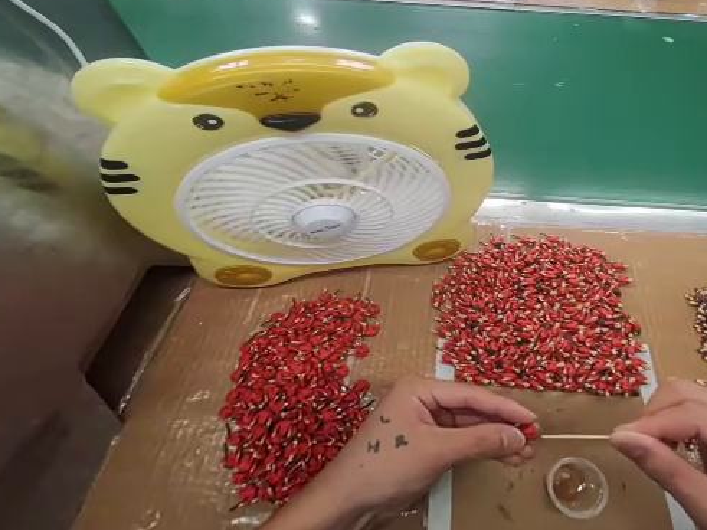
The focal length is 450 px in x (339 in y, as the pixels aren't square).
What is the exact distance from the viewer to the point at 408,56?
8.51 inches

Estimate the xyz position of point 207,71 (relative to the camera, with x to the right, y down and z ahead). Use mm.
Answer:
(-74, -126, 219)

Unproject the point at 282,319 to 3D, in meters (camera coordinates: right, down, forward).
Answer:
(-0.057, 0.057, 0.446)

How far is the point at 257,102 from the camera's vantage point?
0.741 feet

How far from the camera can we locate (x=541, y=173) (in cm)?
178.7

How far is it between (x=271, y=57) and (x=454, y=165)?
5.61 inches

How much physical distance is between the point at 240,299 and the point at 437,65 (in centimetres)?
33.8

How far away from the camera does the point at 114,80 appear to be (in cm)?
23.0

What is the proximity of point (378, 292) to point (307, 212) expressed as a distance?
164mm

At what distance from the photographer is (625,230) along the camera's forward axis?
44.3 centimetres

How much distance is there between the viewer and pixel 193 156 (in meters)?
0.271

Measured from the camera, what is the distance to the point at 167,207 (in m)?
0.319

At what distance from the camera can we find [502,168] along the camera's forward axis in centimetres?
194.0

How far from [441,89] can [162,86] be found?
0.472ft

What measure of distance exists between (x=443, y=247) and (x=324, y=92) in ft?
0.761

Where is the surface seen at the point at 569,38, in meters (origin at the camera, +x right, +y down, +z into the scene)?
(0.710, -0.980, 1.221)

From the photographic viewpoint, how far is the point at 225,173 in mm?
341
